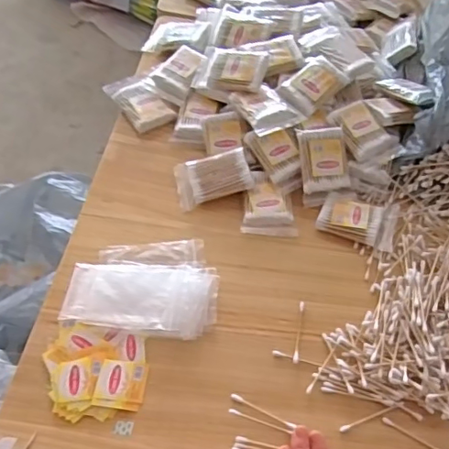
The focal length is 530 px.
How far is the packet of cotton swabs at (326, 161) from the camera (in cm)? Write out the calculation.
Endpoints: (319, 128), (327, 192)
True size: about 7.5 cm
Size in the image = sqrt((327 - 319)^2 + (192 - 128)^2) = 64 px
Depth = focal length * true size / size in the image = 530 * 7.5 / 64 = 62.1 cm
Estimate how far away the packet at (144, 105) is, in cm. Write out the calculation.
Endpoints: (124, 79), (160, 126)
True size: about 7.7 cm
Size in the image = sqrt((160 - 124)^2 + (126 - 79)^2) = 59 px
Depth = focal length * true size / size in the image = 530 * 7.7 / 59 = 69.2 cm
